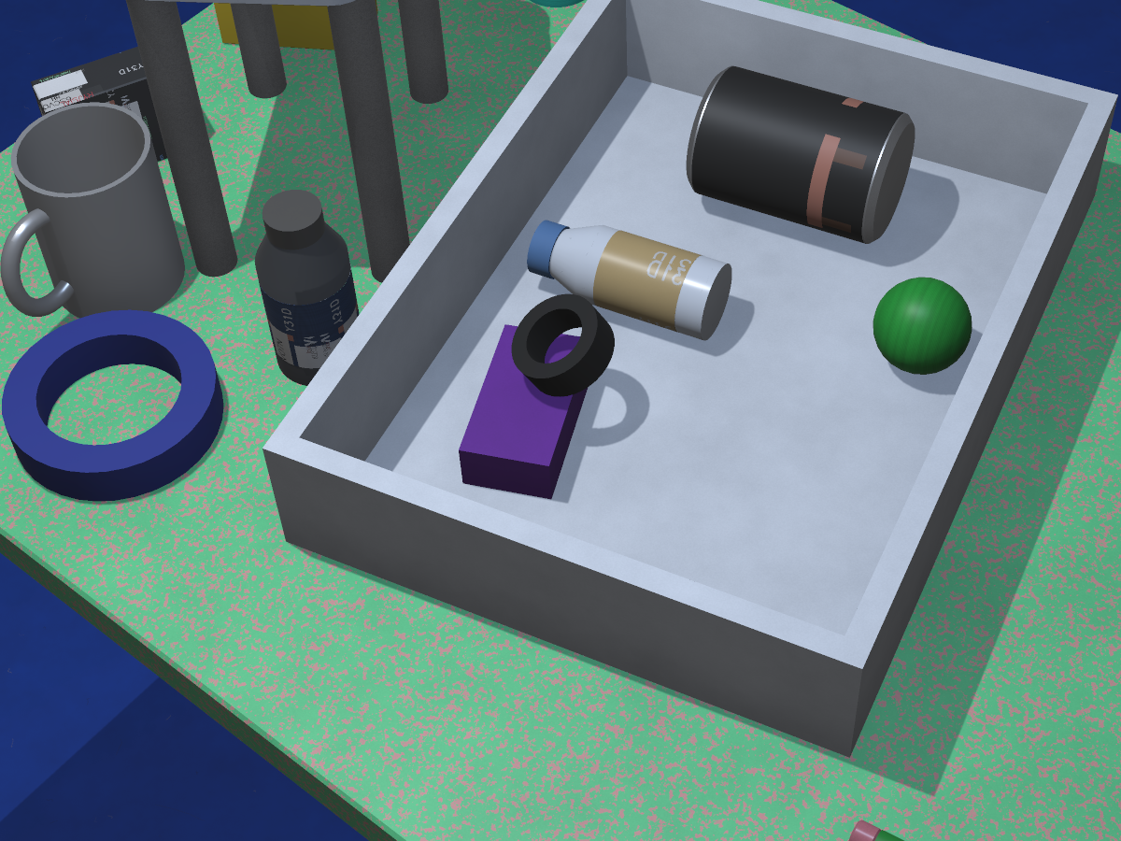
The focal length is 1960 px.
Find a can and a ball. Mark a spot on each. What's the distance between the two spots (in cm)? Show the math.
Can: pixel (800, 153), depth ≈ 105.5 cm
Ball: pixel (922, 325), depth ≈ 99.8 cm
Gap in the image plane ≈ 11.0 cm
Depth gap = 105.5 - 99.8 = 5.7 cm
Straight-line distance = √(gap in the image plane² + depth gap²) = √(11.0² + 5.7²) = 12.4 cm
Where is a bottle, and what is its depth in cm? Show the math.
Position in the image: (304, 283)
Edge pixels: (261, 295), (352, 276)
Size in the image = √((352 - 261)² + (295 - 276)²) = 93 px
Actual size ≈ 4.7 cm
Depth = focal length · actual size / size in the image = 1960 · 4.7 / 93 = 99.1 cm
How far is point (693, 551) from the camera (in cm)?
96.8
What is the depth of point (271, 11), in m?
1.163
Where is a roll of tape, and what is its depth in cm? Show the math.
Position in the image: (128, 457)
Edge pixels: (10, 439), (216, 371)
Size in the image = √((216 - 10)² + (439 - 371)²) = 217 px
Actual size ≈ 11.0 cm
Depth = focal length · actual size / size in the image = 1960 · 11.0 / 217 = 99.4 cm
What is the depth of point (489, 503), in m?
0.992
